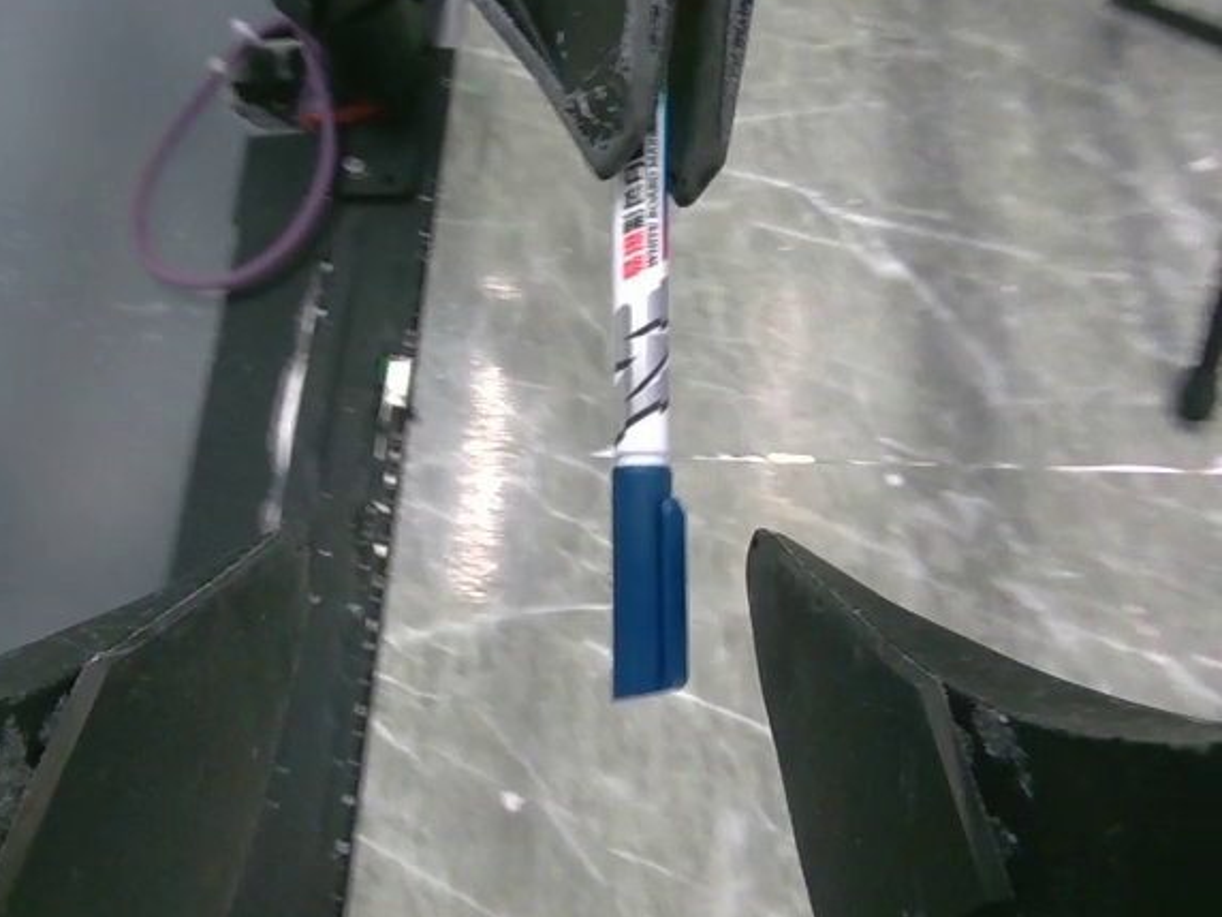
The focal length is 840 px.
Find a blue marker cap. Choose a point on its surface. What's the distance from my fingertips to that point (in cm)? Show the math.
Where the fingertips would meet: at (524, 555), depth ≈ 14.9 cm
Blue marker cap: at (650, 518), depth ≈ 14.3 cm
Ahead = object depth - fingertip depth = 14.3 - 14.9 = -0.6 cm
Right of the fingertips ≈ 2.2 cm
Down from the fingertips ≈ -0.7 cm
Straight-line distance = sqrt(ahead^2 + right^2 + down^2) = sqrt((-0.6)^2 + 2.2^2 + (-0.7)^2) = 2.4 cm
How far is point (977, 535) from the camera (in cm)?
40.8
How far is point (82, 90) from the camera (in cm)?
56.3
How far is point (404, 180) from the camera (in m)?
0.502
